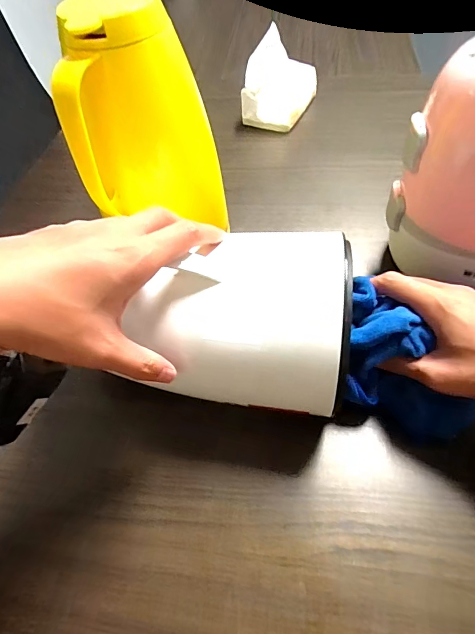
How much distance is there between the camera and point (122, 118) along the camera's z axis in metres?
0.350

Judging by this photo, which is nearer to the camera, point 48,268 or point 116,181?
point 48,268

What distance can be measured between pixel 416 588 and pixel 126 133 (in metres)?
0.451

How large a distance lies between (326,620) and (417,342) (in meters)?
0.216

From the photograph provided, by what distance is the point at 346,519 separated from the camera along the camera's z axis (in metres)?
0.311

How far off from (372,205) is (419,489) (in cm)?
36.8

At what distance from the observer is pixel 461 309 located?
0.285 meters

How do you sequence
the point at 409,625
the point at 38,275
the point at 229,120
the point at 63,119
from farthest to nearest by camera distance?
the point at 229,120 → the point at 63,119 → the point at 409,625 → the point at 38,275

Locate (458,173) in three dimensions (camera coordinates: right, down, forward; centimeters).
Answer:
(19.9, -12.9, 34.2)

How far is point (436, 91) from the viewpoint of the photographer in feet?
1.092

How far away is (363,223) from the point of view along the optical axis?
1.688 feet

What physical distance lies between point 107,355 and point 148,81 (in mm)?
262

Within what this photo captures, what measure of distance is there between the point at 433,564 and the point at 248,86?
691 millimetres

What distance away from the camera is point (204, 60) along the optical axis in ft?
2.847

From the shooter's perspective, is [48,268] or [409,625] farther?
[409,625]

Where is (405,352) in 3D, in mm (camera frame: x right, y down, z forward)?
(138, 29, 313)

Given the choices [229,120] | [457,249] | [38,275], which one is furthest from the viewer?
[229,120]

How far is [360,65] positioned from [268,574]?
91.6 centimetres

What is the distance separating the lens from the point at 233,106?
2.387 feet

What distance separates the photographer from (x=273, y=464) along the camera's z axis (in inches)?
13.61

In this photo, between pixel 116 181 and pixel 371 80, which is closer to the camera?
pixel 116 181

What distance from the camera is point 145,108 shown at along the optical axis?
0.357 m

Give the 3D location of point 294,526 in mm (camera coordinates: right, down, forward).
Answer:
(46, 171, 310)
